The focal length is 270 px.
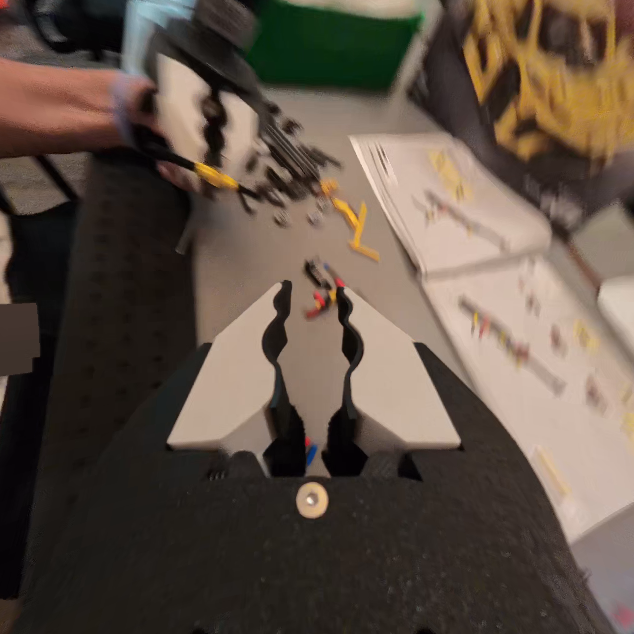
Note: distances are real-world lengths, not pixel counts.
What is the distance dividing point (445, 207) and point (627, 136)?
0.645ft

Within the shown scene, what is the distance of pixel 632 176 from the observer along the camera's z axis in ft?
1.031

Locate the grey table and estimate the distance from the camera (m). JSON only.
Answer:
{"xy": [247, 261], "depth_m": 0.289}

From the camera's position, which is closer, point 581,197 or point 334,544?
point 334,544

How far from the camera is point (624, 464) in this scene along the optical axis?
25.2cm

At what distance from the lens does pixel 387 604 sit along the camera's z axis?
0.126 ft

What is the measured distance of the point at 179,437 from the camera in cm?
6.4

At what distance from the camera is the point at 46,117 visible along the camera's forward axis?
261mm

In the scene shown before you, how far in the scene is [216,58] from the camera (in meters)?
0.203

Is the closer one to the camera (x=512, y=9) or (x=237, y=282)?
(x=237, y=282)

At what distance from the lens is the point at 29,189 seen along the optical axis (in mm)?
1108

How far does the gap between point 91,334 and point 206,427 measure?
8.31 inches

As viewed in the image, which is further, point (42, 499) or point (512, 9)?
point (512, 9)

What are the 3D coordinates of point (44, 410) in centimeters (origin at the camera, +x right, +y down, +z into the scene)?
(-25.5, 8.8, 24.9)

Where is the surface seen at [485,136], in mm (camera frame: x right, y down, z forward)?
(266, -285, 420)

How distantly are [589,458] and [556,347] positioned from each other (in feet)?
0.362

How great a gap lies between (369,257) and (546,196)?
29.9 cm

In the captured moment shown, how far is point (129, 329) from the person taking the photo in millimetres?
218
